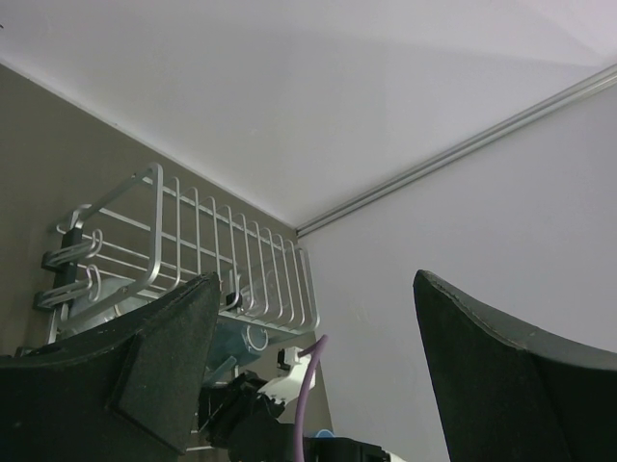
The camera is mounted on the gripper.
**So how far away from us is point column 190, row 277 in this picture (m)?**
0.727

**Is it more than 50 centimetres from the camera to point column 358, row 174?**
Yes

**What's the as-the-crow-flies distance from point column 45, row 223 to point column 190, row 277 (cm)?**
26.2

